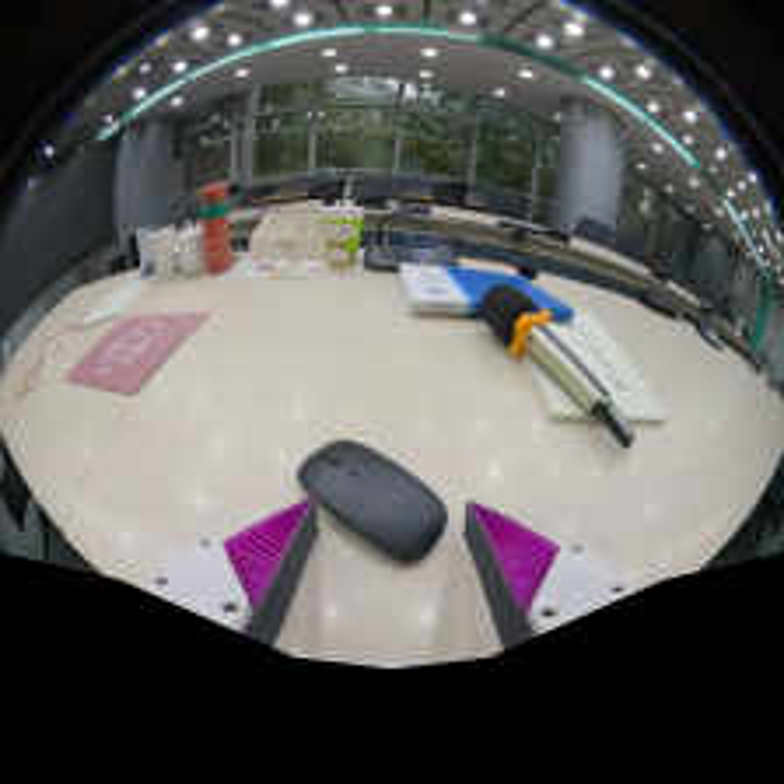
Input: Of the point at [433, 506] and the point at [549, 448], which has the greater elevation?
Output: point at [433, 506]
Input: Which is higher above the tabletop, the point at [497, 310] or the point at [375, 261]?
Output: point at [497, 310]
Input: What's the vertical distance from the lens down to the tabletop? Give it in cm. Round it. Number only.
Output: 20
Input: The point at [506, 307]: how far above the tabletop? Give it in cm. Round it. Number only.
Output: 6
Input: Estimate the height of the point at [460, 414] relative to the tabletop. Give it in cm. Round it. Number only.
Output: 0
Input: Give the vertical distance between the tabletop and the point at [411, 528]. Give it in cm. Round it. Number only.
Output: 2
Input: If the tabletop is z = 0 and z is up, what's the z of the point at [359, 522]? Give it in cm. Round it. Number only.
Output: 2
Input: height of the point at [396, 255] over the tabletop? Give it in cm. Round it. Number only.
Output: 3
